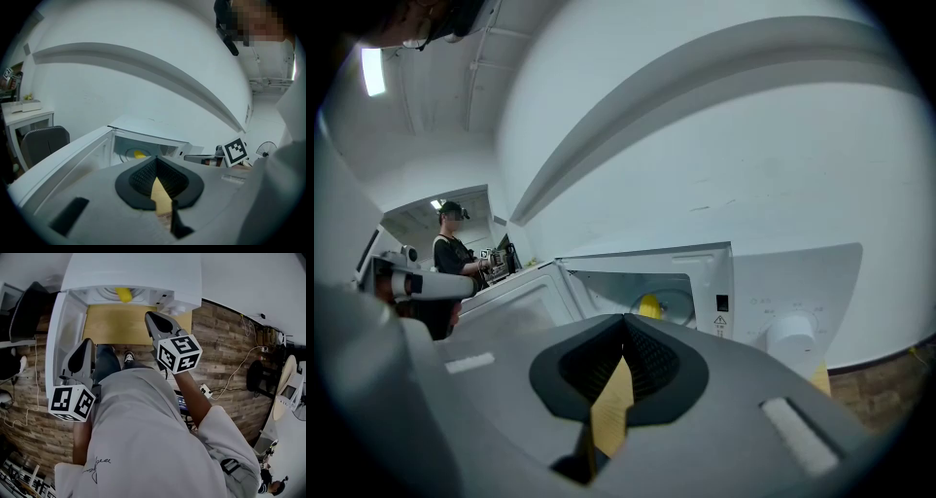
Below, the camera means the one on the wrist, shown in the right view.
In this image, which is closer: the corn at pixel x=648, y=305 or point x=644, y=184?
The corn at pixel x=648, y=305

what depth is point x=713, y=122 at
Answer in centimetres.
37.2 cm

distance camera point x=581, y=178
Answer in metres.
0.866 m

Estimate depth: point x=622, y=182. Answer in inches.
27.2 in

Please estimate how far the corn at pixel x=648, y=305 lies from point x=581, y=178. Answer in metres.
0.852 m

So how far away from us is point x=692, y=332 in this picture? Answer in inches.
3.0 in

